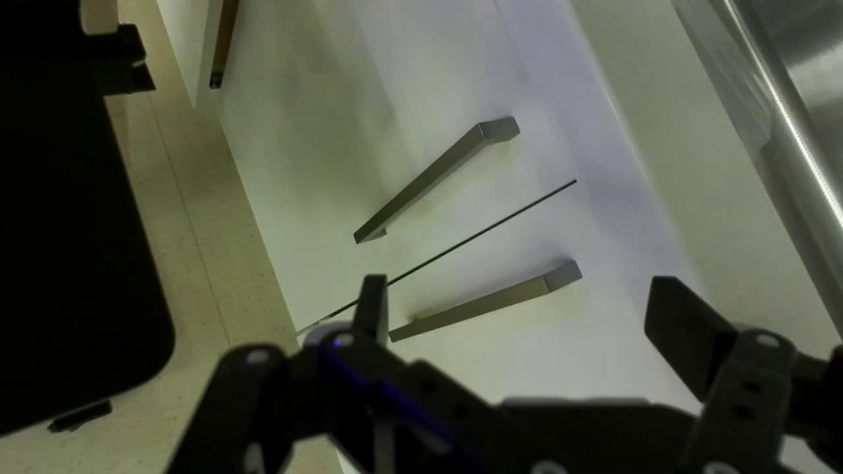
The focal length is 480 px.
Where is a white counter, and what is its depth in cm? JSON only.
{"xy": [633, 85], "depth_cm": 25.0}
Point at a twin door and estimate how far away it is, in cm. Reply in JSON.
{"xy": [309, 184], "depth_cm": 65.6}
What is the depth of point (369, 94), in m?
0.46
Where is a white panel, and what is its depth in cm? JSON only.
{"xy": [188, 39], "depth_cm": 87.3}
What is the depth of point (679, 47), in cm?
28.5
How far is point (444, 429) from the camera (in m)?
0.08
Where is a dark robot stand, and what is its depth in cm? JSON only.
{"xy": [72, 264], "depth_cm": 21.2}
